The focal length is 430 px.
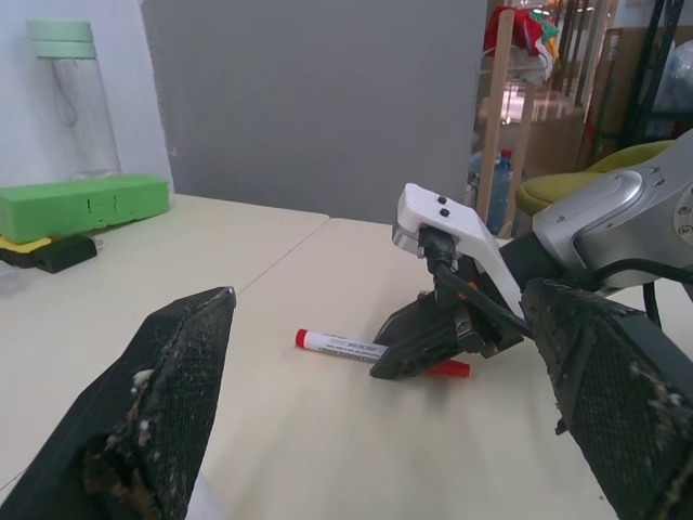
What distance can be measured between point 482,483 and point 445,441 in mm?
32

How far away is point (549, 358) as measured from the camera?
0.295 ft

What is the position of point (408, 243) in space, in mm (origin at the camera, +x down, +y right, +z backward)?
(-10, 33, -227)

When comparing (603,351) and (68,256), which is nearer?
(603,351)

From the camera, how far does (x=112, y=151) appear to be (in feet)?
2.27

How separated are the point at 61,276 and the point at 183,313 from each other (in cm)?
49.9

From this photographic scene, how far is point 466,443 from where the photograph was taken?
261 mm

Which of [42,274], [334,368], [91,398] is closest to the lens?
[91,398]

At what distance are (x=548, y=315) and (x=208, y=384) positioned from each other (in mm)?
72

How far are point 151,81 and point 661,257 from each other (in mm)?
893

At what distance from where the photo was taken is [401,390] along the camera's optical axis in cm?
30.2

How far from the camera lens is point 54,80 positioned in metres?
0.61

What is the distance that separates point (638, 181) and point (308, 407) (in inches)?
9.41

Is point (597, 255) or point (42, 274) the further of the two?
point (42, 274)

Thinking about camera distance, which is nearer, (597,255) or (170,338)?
(170,338)

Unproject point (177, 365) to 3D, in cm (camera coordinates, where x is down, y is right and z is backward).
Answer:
(1.6, -2.7, -6.8)

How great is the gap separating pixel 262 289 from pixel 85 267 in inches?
8.96

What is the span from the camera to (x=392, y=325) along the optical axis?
0.30m

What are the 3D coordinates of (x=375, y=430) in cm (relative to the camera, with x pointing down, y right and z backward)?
(10.7, 1.8, -27.1)

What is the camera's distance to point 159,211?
67.6cm

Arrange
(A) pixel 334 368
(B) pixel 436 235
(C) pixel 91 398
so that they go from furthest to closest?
(A) pixel 334 368
(B) pixel 436 235
(C) pixel 91 398

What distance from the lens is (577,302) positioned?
0.08 meters

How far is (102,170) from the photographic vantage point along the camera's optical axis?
687 millimetres
